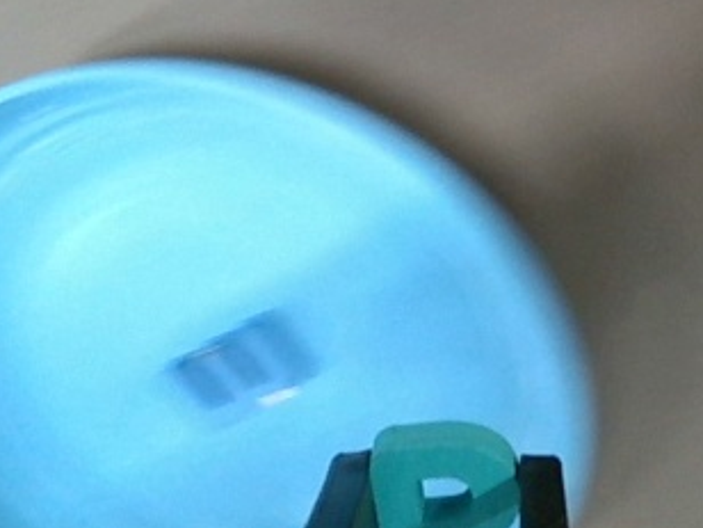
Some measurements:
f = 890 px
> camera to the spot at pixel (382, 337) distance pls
244 mm
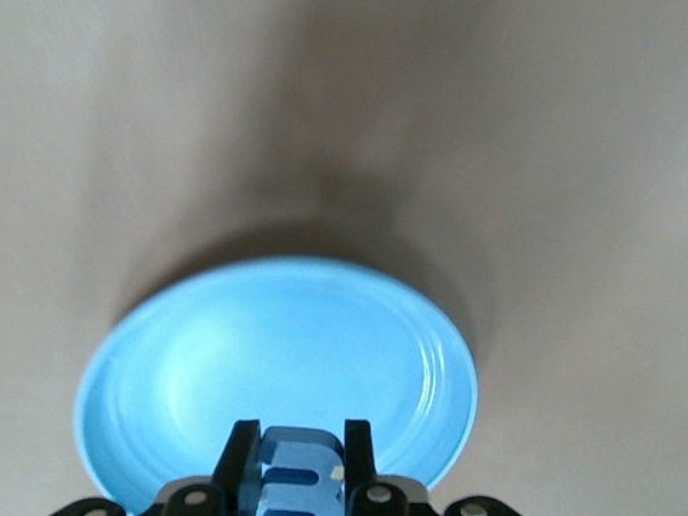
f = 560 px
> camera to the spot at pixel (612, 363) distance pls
324 mm
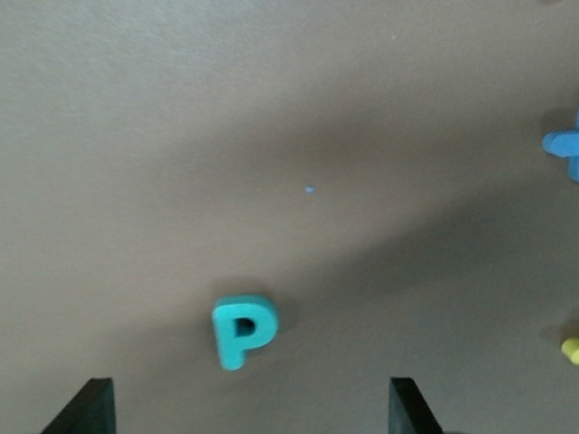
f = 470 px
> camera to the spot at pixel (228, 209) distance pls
183 mm
